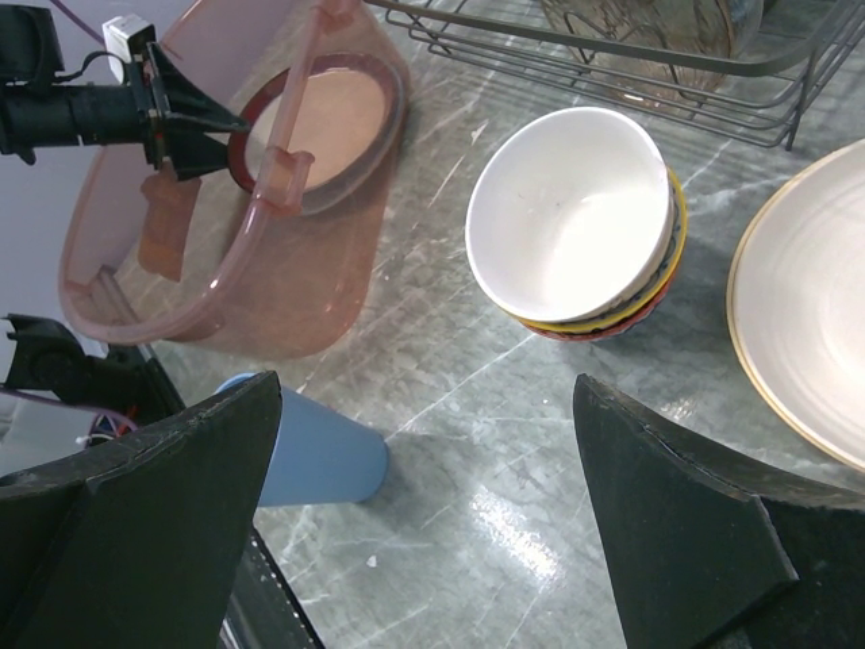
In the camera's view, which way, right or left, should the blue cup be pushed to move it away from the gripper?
left
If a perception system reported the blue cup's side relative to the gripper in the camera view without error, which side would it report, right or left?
left
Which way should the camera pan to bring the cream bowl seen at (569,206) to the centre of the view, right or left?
right
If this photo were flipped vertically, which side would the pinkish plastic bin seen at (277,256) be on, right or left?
left
